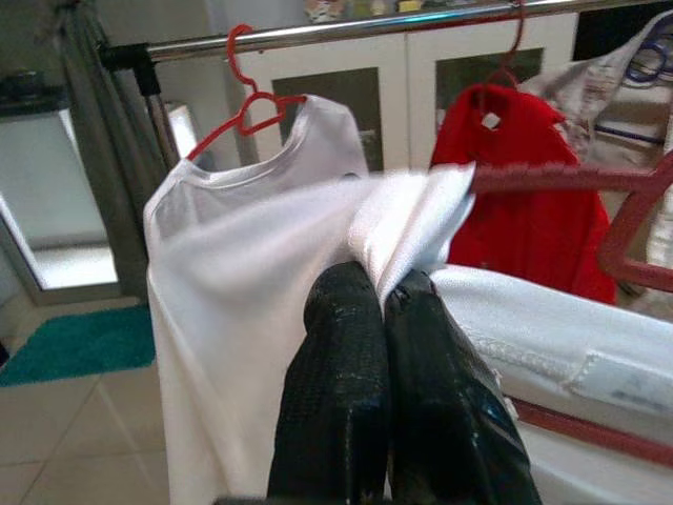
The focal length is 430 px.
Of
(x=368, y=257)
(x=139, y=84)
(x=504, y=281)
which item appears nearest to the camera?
(x=368, y=257)

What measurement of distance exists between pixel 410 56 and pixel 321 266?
3.044ft

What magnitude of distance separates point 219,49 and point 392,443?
1.636ft

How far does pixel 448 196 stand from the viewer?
0.306 feet

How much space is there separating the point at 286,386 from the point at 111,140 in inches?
51.51

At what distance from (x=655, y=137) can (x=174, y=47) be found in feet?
1.88

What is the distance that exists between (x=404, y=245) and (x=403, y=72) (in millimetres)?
939

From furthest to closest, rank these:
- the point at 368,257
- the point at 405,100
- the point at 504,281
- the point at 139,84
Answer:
the point at 405,100
the point at 139,84
the point at 504,281
the point at 368,257

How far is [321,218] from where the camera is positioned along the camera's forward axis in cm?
11.0

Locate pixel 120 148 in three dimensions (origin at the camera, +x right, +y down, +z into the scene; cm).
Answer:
(-61.1, -29.1, 117.6)

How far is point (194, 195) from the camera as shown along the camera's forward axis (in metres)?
0.45

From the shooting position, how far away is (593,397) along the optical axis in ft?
0.40

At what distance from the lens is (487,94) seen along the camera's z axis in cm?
53.6

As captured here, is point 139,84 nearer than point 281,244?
No

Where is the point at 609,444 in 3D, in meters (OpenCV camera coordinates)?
(0.079, 0.056, 0.126)

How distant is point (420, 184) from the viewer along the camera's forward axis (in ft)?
0.32

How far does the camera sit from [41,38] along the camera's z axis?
1.12m

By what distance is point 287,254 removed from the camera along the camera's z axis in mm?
113

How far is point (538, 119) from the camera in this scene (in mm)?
455

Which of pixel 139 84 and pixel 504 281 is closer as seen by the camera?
pixel 504 281

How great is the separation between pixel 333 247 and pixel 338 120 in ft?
1.65

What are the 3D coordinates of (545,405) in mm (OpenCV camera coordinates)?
(60, 44, 125)

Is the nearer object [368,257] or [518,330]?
[368,257]
